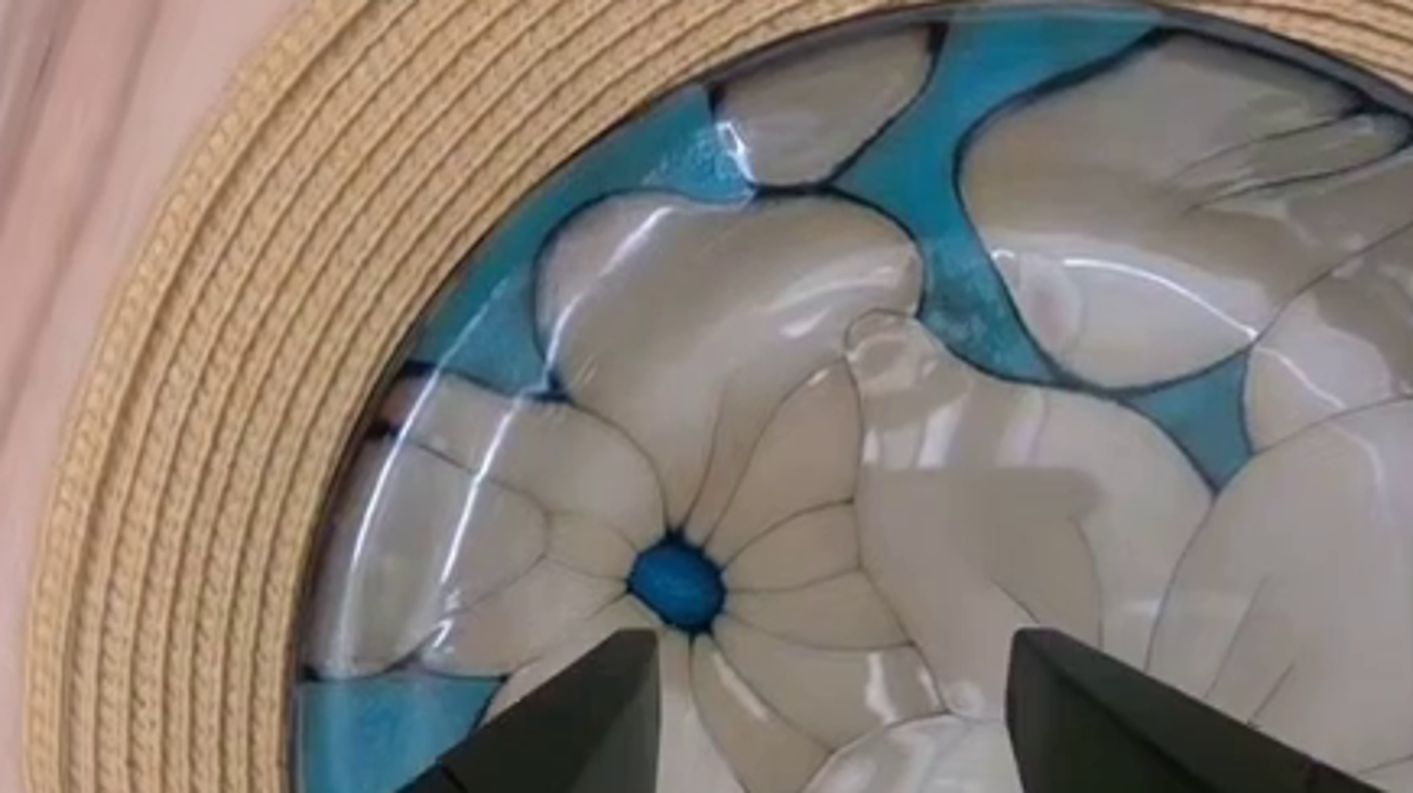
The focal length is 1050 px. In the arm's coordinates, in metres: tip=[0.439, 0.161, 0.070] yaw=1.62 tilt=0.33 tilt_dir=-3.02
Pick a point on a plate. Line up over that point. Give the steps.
Plate: pixel (1034, 316)
Where the gripper would land: (809, 595)
Error right in the image ≈ 0.034 m
Error up in the image ≈ 0.043 m
Image right, in the arm's axes = (cos(yaw), sin(yaw)) = (cos(1.62), sin(1.62)) = (-0.049, 0.999)
Image up, in the arm's axes = (-sin(yaw), cos(yaw)) = (-0.999, -0.049)
Move = error right * image right + error up * image up = 0.034 * (-0.049, 0.999) + 0.043 * (-0.999, -0.049) = (-0.045, 0.032) m
Goal = tip + move = (0.439, 0.161) + (-0.045, 0.032) = (0.394, 0.193) m
Length of the move = sqrt((-0.045)^2 + 0.032^2) = 0.055 m
Already lined up (within 0.02 m)? 0.055 >= 0.02, so no
